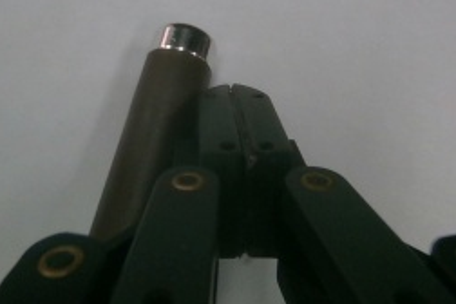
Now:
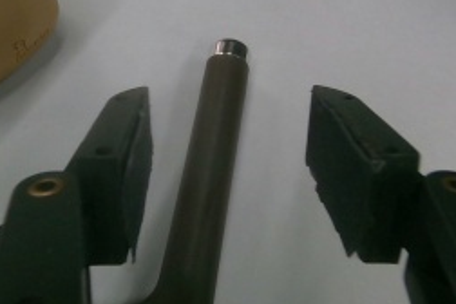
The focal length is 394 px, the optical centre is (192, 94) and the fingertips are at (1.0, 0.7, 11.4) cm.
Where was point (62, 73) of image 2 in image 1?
out of view
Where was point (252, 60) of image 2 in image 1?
[216, 58]
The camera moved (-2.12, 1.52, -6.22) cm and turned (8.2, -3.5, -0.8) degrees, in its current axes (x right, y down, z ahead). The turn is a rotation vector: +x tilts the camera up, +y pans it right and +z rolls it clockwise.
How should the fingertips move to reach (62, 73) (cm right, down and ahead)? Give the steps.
Same point in image 1: out of view, so can't triangulate
Depth ≈ 17.4 cm
Right of the camera = (x − centre x) × depth / focal length = (62 − 192) × 17.4 / 394 = -5.7 cm
Down from the camera = (y − centre y) × depth / focal length = (73 − 94) × 17.4 / 394 = -0.9 cm
From the fingertips = (right, down, depth) − fingertips = (-5.7, -0.9, 17.4) − (1.0, 0.7, 11.4) = (-6.7, -1.6, 6.0) cm
Between the fingers? no
